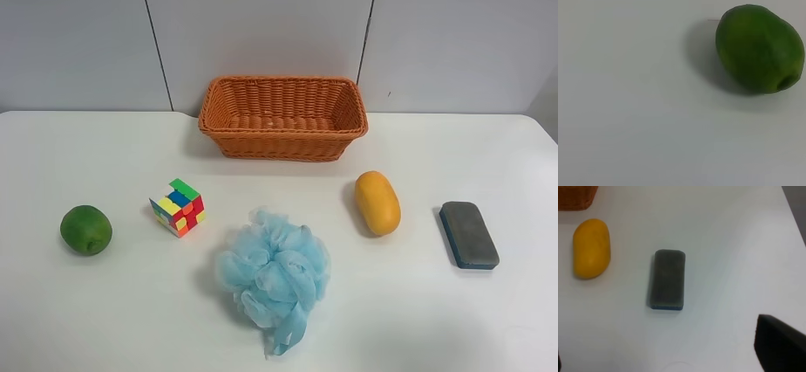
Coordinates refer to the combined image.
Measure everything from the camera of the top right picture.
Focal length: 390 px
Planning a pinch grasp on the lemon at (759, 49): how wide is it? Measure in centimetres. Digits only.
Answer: 7.3
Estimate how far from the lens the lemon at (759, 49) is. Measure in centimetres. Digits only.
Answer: 28.1
